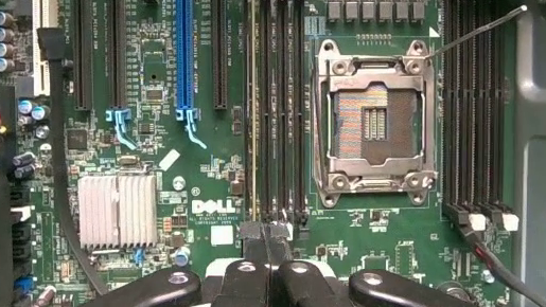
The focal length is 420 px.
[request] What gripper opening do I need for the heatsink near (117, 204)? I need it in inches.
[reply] 1.8
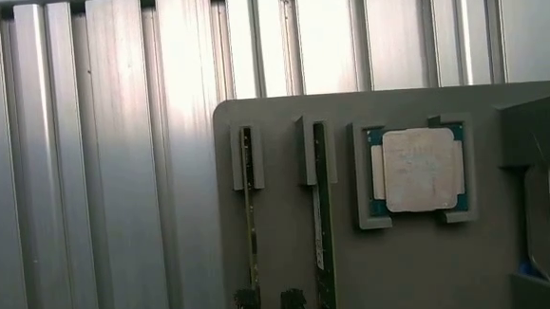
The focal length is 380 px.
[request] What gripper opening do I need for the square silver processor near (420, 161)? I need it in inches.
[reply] 1.5
